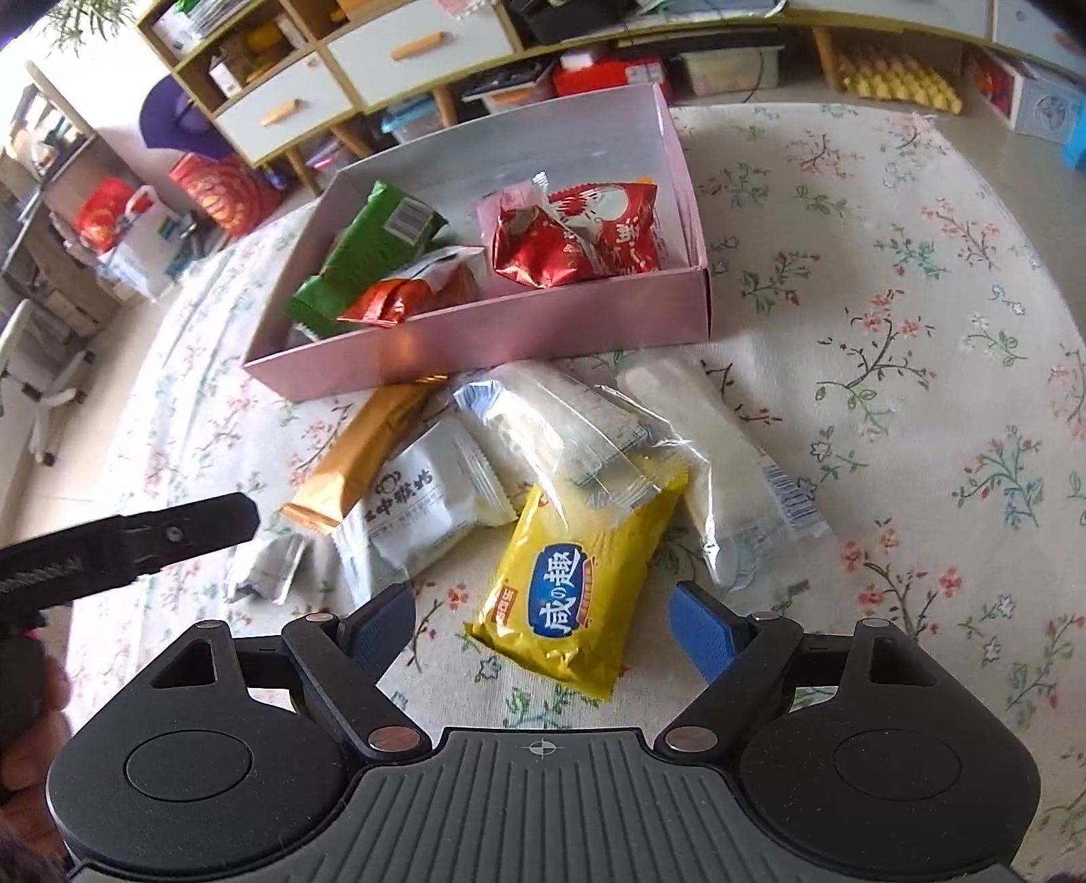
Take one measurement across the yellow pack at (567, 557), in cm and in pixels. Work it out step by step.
Actual size: about 5.0 cm
Edges: (512, 538), (642, 584)
Apparent size = sqrt((642 - 512)^2 + (584 - 538)^2) = 138 px
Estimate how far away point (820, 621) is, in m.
0.154
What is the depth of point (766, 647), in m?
0.078
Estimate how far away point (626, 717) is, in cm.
16.3
